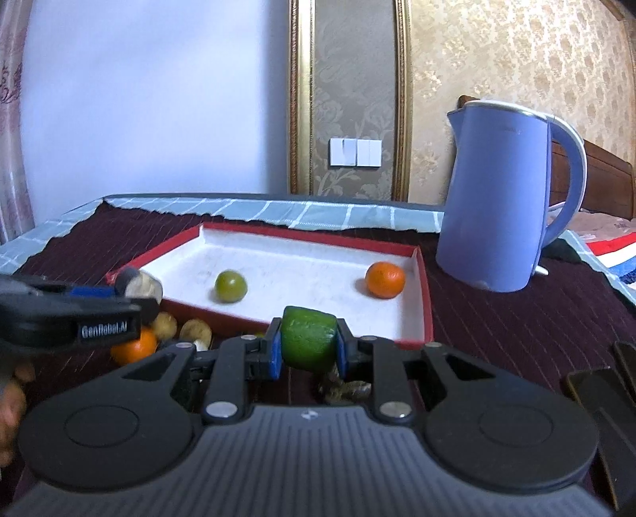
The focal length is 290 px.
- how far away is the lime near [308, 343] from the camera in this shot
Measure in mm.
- 121 mm
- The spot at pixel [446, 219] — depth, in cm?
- 38.2 cm
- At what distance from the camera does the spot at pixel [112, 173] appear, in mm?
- 974 mm
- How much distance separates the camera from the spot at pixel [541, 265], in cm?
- 37.8 cm
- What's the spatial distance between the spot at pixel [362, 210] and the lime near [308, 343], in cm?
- 51.1 cm
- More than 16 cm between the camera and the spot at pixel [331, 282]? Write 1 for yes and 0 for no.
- 1
